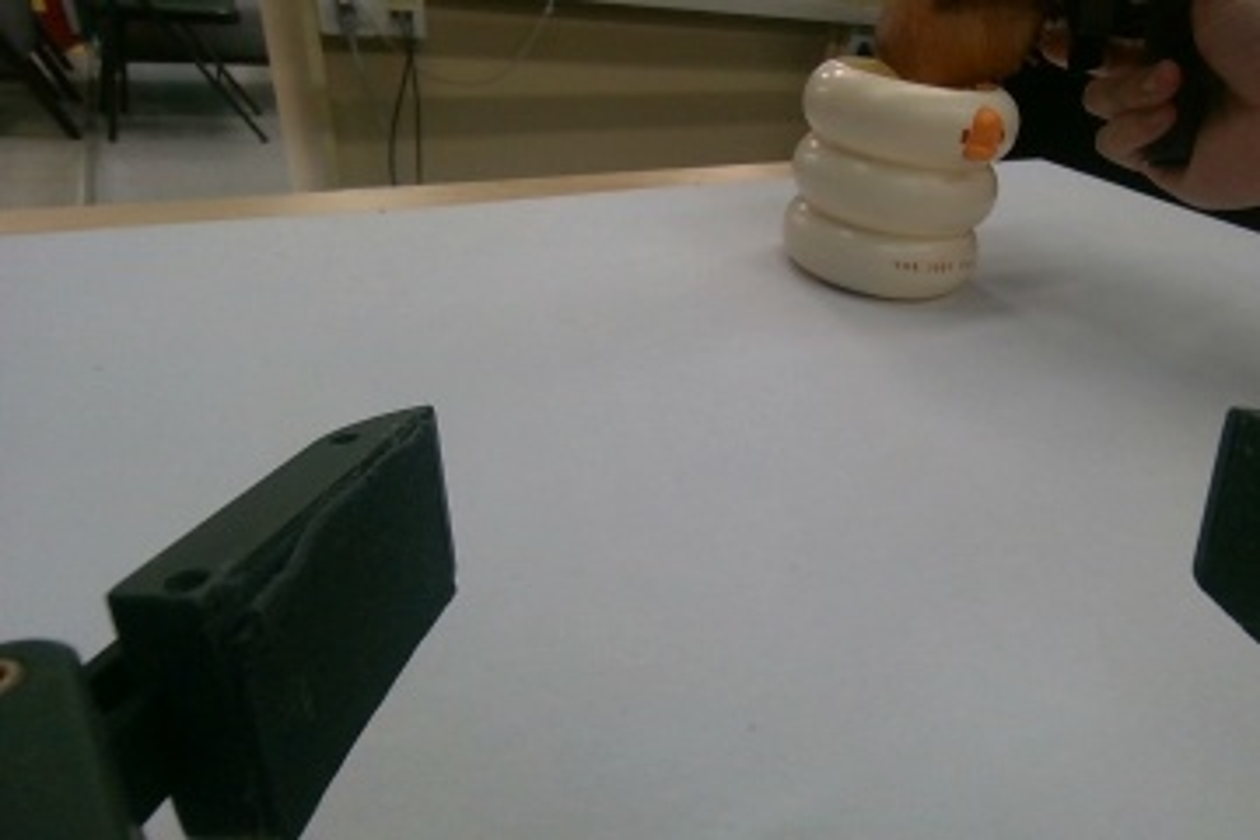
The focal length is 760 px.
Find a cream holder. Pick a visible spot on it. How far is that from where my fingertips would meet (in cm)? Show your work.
Where the fingertips would meet: pixel (811, 463), depth ≈ 11.2 cm
Cream holder: pixel (894, 173), depth ≈ 34.3 cm
Ahead = object depth - fingertip depth = 34.3 - 11.2 = 23.1 cm
Right of the fingertips ≈ 6.0 cm
Down from the fingertips ≈ -11.8 cm
Total distance = √(ahead² + right² + down²) = √(23.1² + 6.0² + (-11.8)²) = 26.6 cm
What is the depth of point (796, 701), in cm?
17.1
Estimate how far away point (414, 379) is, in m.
0.263
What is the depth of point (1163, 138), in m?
0.344
